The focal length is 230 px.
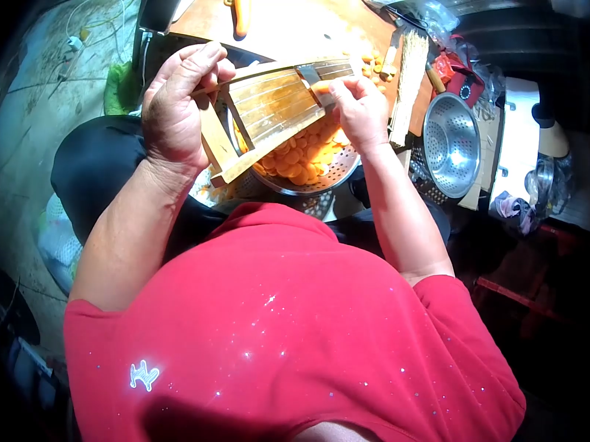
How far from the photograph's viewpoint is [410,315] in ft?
0.556

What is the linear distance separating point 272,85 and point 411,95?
1.404 feet

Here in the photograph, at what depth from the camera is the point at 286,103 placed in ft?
0.825

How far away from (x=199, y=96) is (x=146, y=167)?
0.080 metres

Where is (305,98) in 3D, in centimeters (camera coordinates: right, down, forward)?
(1.1, -17.2, 28.6)

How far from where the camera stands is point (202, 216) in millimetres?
304

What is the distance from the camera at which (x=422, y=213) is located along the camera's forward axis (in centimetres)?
27.3

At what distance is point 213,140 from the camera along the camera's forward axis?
0.188 m

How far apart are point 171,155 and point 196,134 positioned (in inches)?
1.02

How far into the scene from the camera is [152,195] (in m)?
0.165

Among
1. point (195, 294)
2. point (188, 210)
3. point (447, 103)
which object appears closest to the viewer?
point (195, 294)

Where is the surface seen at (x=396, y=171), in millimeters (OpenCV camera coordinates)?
(133, -65, 274)

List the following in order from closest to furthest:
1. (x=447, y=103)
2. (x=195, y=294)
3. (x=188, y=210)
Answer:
1. (x=195, y=294)
2. (x=188, y=210)
3. (x=447, y=103)

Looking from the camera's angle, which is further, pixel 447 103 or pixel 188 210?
pixel 447 103

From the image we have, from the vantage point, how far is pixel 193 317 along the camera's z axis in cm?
15.0

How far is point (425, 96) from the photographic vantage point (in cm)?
52.7

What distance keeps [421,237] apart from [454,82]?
68.8 cm

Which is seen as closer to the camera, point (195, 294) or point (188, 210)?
point (195, 294)

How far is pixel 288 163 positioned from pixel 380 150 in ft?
0.836

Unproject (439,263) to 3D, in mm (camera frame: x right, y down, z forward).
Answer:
(199, 61, 266)

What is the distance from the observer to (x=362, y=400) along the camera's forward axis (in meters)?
0.112

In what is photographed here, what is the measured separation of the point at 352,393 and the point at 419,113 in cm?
69.3
